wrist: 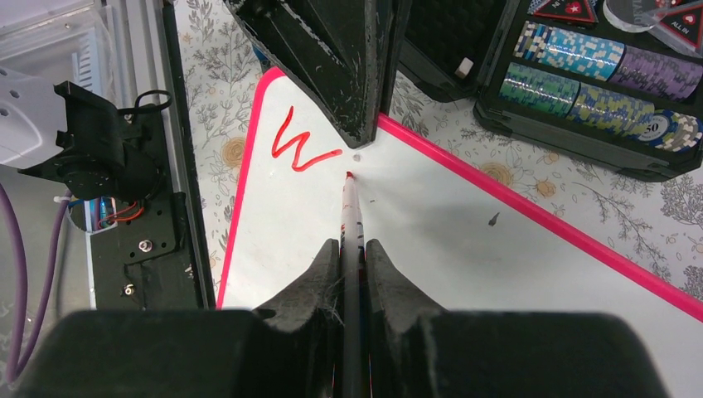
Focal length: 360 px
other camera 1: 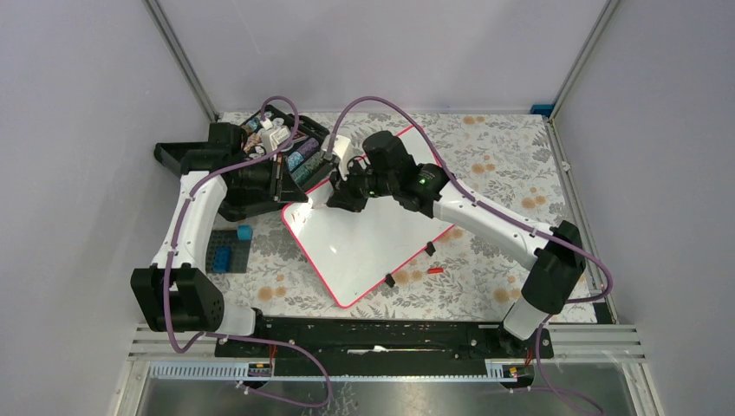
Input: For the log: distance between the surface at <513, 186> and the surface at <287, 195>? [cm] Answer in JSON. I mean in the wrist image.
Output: {"result_cm": 27.4}
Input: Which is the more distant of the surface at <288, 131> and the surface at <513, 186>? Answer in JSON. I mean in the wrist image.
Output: {"result": "surface at <513, 186>"}
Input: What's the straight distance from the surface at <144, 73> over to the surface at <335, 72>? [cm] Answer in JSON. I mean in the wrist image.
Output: {"result_cm": 44.6}
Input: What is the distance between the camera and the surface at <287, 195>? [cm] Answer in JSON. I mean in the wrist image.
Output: {"result_cm": 22.3}
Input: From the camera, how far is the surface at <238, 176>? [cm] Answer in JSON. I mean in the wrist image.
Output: {"result_cm": 43.3}
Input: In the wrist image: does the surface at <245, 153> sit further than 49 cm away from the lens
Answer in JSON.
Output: {"result": false}
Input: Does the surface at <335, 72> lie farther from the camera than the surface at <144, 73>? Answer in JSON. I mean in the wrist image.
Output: {"result": false}
